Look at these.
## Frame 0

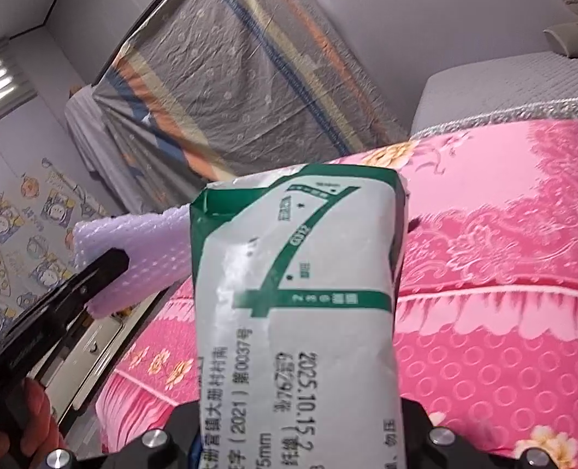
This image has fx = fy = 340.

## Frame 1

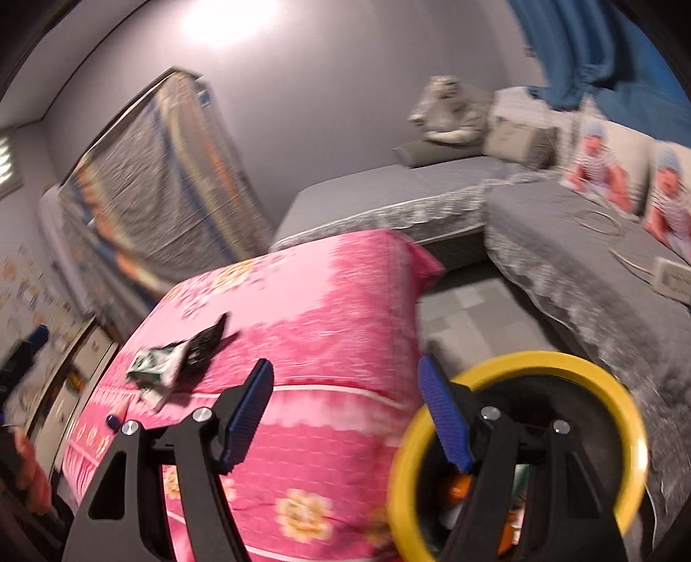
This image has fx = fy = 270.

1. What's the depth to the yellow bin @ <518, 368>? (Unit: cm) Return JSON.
{"value_cm": 24.0}
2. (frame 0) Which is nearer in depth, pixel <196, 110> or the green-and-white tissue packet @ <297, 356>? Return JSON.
{"value": "green-and-white tissue packet @ <297, 356>"}
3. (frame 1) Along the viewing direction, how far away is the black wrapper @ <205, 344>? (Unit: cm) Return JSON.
{"value_cm": 37.9}
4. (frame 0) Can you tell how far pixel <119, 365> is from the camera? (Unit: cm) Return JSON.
{"value_cm": 58.1}
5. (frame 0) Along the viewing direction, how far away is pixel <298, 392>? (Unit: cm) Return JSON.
{"value_cm": 6.5}
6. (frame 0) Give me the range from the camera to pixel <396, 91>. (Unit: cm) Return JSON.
{"value_cm": 183.5}
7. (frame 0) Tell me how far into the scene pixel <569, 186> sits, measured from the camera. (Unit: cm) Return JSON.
{"value_cm": 28.1}
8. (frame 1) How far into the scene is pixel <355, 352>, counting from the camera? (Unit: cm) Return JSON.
{"value_cm": 31.0}
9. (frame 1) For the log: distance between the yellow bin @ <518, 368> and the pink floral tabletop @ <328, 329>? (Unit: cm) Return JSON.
{"value_cm": 24.0}
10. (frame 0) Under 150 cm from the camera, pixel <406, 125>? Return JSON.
{"value": false}
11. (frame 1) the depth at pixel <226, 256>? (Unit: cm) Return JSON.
{"value_cm": 154.6}
